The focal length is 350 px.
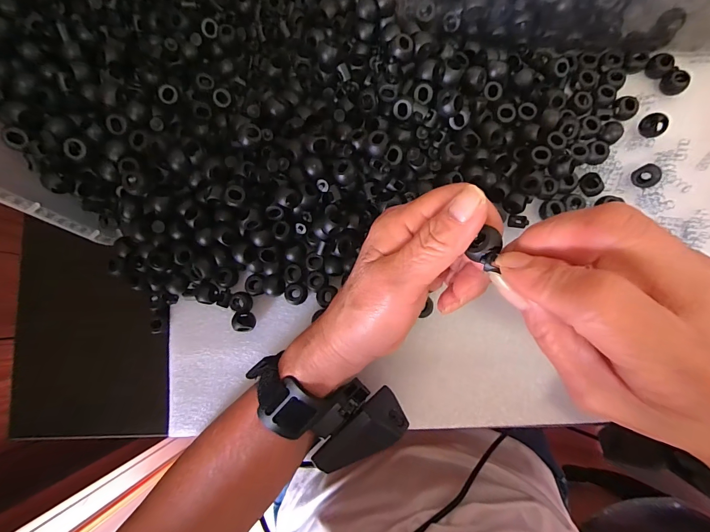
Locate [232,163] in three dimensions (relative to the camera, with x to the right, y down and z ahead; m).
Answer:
(-0.091, -0.076, 0.264)

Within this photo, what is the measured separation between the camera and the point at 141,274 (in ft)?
0.94

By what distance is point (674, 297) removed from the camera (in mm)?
117

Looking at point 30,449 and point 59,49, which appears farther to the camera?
point 30,449

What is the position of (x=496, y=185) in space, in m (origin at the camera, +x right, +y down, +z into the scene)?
(0.107, -0.060, 0.268)

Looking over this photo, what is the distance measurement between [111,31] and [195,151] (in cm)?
10.5

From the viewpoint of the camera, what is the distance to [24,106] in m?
0.23

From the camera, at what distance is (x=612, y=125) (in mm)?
271

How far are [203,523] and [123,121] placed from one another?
28.0 cm

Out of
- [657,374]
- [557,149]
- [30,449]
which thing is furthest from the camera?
[30,449]

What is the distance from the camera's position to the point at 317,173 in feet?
0.83

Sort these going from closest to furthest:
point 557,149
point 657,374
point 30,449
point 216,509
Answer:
point 657,374, point 216,509, point 557,149, point 30,449

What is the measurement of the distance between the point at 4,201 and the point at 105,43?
0.13 meters

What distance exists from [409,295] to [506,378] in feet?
0.49

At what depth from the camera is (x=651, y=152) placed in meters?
0.27

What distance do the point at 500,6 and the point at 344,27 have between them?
0.374 ft

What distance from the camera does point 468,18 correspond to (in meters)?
0.26

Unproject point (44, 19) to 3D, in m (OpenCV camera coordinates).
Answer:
(-0.206, -0.164, 0.235)

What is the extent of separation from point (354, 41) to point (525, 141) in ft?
0.49

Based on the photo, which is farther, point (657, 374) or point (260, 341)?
point (260, 341)

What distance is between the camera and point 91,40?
9.90 inches

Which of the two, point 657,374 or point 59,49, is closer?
point 657,374

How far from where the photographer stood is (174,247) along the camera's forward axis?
27.4 cm
